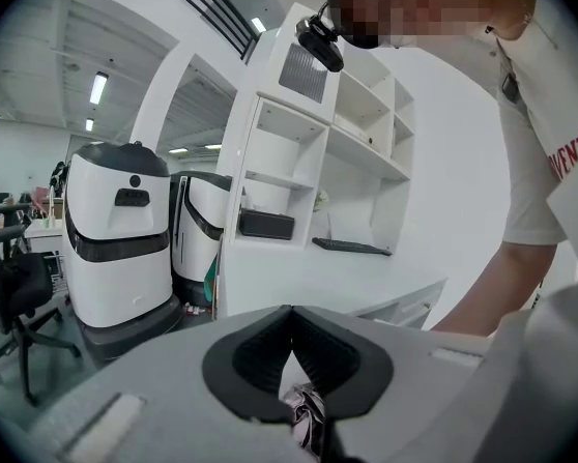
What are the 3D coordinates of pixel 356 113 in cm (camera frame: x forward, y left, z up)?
(78.5, -42.0, 73.0)

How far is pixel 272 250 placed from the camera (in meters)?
0.529

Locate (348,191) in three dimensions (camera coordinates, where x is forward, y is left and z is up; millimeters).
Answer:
(1069, -430, 292)

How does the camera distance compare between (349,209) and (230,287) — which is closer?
(230,287)

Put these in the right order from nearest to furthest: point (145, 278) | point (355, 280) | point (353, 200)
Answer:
point (355, 280) → point (145, 278) → point (353, 200)

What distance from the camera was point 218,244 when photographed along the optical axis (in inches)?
44.31

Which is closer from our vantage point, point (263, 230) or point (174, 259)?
point (263, 230)

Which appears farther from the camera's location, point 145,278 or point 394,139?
point 394,139

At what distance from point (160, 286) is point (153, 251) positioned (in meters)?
0.226

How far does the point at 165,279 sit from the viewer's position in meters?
0.767

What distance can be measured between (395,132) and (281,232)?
3.135 ft

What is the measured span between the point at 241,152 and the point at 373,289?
0.560 m

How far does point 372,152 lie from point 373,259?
530mm

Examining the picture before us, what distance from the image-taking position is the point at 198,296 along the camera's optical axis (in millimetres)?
1106

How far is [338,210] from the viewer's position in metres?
1.068

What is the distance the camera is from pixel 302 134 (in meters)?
0.625

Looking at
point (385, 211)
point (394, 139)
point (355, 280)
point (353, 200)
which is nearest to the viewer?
point (355, 280)

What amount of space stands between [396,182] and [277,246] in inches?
36.79

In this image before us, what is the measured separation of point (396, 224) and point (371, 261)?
1.435ft

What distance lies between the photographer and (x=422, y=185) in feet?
2.514

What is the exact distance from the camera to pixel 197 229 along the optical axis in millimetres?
1050

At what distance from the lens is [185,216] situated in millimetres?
1043

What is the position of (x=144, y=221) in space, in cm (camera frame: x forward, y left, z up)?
(60.0, 70.6, 5.1)
